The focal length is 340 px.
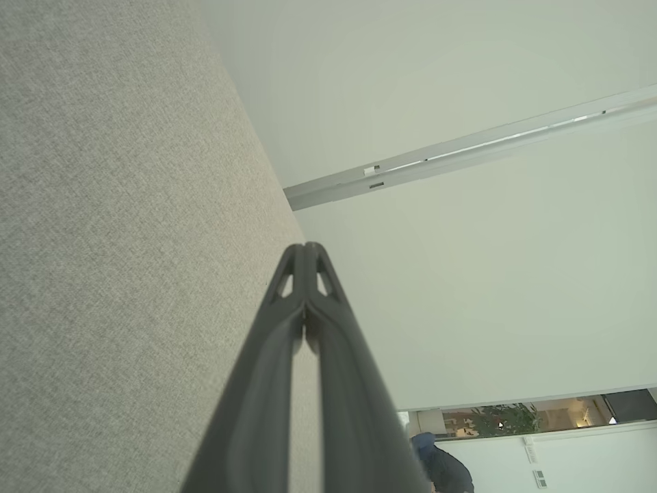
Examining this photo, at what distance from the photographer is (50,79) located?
6.03 inches

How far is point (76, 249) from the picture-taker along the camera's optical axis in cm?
15.5

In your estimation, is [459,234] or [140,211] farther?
[459,234]

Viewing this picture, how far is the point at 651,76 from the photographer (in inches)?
25.05

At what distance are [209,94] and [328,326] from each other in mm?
319

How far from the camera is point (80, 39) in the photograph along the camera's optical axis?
0.576 feet

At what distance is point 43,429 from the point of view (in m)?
0.132

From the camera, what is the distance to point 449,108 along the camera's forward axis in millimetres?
705

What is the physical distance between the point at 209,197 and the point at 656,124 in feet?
2.916

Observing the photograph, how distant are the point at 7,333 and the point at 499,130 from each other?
0.820 meters

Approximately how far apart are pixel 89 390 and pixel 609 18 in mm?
871

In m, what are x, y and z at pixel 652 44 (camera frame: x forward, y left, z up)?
(0.601, -0.570, 0.354)

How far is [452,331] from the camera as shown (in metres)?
1.102

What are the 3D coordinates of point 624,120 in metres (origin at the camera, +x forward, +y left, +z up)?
(0.677, -0.571, 0.243)

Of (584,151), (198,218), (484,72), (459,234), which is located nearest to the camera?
(198,218)

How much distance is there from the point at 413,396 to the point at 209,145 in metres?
1.303

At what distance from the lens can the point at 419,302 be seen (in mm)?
1036

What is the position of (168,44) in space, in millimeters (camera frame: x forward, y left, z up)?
(265, 137, 174)

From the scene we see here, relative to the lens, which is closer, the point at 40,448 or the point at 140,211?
the point at 40,448

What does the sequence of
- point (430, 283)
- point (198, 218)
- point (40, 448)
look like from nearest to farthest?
point (40, 448) < point (198, 218) < point (430, 283)

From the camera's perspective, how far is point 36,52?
147mm

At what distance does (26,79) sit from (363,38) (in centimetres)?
62.1

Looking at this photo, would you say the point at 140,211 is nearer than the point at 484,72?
Yes
